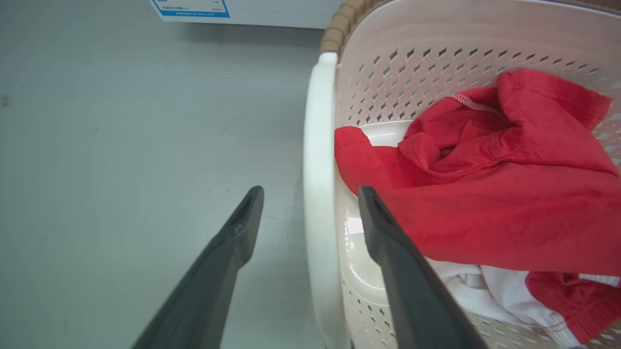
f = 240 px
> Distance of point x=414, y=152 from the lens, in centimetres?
17.4 centimetres.
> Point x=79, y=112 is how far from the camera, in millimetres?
254 millimetres.
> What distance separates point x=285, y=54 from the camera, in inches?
10.9 inches.
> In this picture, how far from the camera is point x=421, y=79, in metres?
0.180 metres.
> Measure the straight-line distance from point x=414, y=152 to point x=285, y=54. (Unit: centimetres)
19.8 centimetres.
